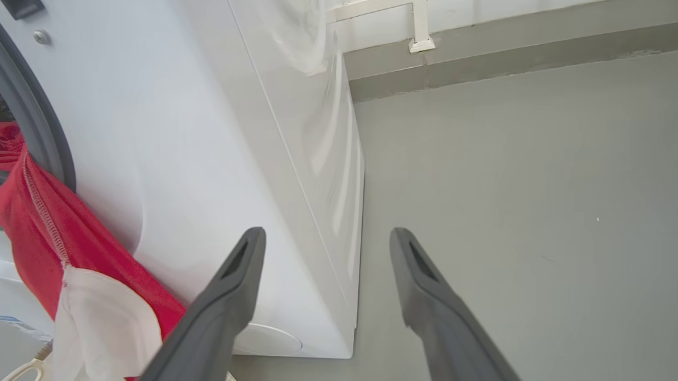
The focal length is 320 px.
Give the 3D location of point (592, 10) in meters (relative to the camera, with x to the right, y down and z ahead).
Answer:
(0.698, -0.496, 0.868)

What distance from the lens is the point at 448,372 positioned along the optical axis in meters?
0.065

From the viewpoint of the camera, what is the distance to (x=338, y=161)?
1.360 ft

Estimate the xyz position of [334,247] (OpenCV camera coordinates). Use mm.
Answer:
(-5, 65, 357)

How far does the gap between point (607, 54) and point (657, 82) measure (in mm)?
148

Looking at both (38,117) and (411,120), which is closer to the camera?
(38,117)

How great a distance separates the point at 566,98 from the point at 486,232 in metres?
0.442

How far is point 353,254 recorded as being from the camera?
1.523ft

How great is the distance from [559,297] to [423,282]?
17.50 inches

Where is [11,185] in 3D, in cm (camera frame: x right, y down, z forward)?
(-26.8, -0.4, 22.9)

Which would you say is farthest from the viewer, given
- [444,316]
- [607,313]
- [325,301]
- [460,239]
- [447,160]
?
[447,160]

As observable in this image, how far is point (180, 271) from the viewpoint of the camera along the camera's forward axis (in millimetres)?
280

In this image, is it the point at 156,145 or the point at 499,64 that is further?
the point at 499,64

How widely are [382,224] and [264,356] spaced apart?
290 millimetres

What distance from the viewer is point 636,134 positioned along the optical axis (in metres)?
0.596

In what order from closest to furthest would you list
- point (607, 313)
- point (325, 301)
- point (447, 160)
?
point (325, 301) → point (607, 313) → point (447, 160)

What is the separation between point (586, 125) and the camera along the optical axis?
64.9cm

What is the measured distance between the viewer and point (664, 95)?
0.655 metres

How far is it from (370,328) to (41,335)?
21.44 inches

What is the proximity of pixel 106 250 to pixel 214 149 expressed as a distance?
160 millimetres

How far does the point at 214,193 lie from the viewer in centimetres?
20.6

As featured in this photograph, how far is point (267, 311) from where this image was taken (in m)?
0.320

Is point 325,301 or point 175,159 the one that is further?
point 325,301
